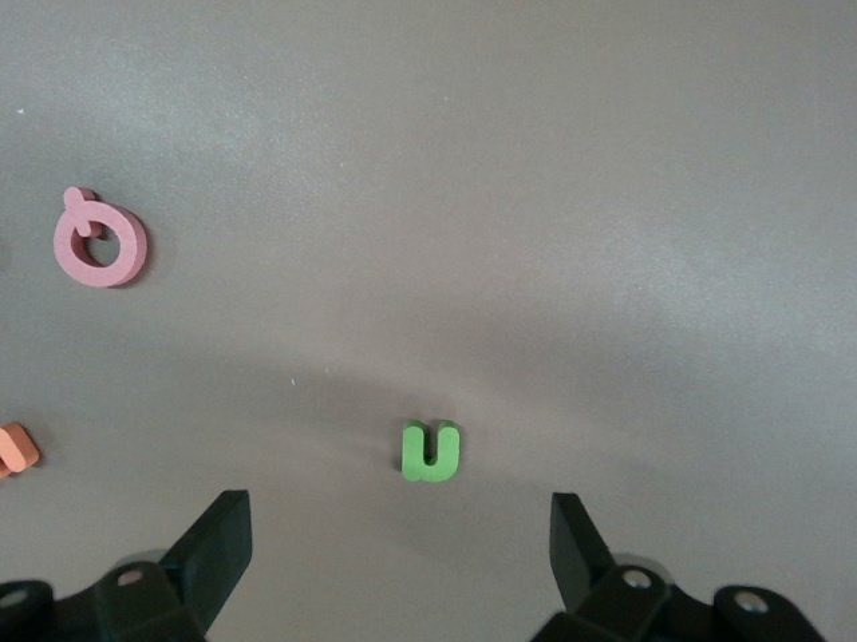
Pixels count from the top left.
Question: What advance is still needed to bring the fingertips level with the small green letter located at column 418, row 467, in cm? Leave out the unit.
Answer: 5.1

